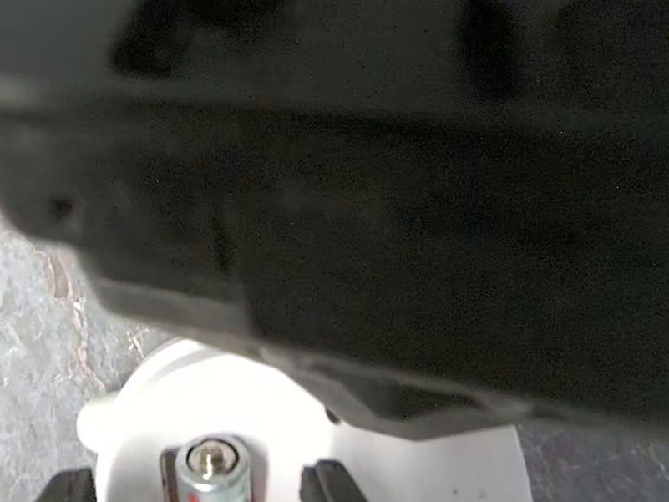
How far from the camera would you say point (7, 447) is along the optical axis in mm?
133

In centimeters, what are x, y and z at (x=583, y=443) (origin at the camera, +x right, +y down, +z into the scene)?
(6.5, 4.9, 18.3)

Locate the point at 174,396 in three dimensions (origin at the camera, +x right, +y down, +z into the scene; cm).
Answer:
(-3.4, 2.8, 11.6)

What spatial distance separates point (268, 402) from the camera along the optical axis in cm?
11.9

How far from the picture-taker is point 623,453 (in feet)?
0.612

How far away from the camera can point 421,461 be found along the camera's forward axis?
12.6cm

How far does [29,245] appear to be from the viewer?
0.443ft

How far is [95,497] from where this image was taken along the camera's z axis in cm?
10.3

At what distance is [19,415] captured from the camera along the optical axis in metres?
0.135

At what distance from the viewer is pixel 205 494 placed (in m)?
0.112

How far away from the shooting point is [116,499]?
4.44 inches
